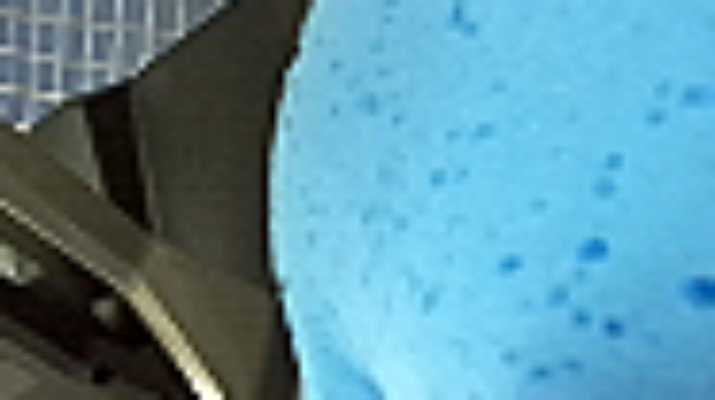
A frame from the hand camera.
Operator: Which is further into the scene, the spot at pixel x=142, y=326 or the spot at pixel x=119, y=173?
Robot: the spot at pixel x=119, y=173
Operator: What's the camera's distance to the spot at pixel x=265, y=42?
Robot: about 517 millimeters
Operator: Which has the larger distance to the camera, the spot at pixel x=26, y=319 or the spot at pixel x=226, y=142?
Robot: the spot at pixel x=226, y=142
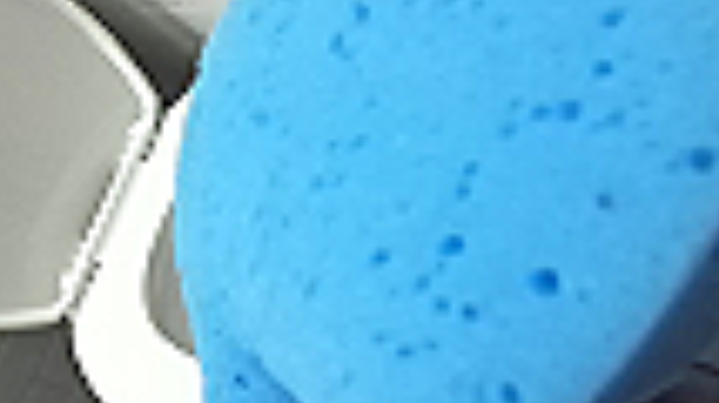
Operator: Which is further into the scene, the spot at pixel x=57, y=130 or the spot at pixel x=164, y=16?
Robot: the spot at pixel x=164, y=16
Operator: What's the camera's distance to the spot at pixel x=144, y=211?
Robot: about 618 millimeters
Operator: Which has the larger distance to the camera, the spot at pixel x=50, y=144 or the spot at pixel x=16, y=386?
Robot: the spot at pixel x=16, y=386
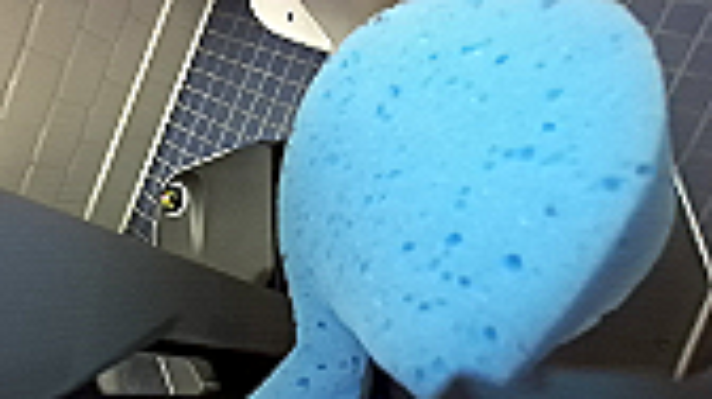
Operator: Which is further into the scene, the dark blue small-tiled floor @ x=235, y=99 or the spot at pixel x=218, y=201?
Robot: the dark blue small-tiled floor @ x=235, y=99
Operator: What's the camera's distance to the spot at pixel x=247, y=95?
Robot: about 837 millimeters
